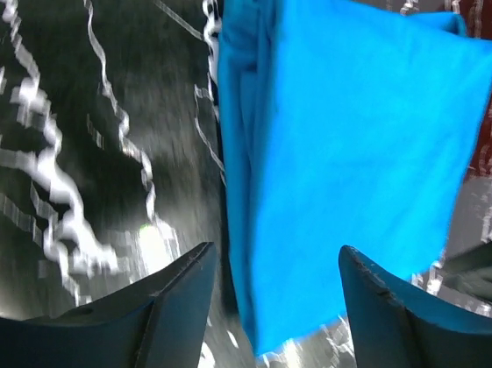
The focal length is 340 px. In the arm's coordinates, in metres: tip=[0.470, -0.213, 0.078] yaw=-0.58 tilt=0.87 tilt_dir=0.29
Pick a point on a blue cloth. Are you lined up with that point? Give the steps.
Blue cloth: pixel (353, 103)
Spot straight below the gripper: (210, 221)
Error right in the picture: about 0.079 m
Error up in the picture: about 0.067 m
Picture right, in the arm's axes = (cos(yaw), sin(yaw)) = (cos(-0.58), sin(-0.58)) = (0.836, -0.548)
Picture up, in the arm's axes = (-sin(yaw), cos(yaw)) = (0.548, 0.836)
Move = error right * picture right + error up * picture up = 0.079 * (0.836, -0.548) + 0.067 * (0.548, 0.836) = (0.103, 0.013) m
New position = tip + move = (0.470, -0.213) + (0.103, 0.013) = (0.573, -0.200) m
Distance to move = sqrt(0.103^2 + 0.013^2) = 0.104 m
Lined up (within 0.02 m)? 0.104 >= 0.02, so no
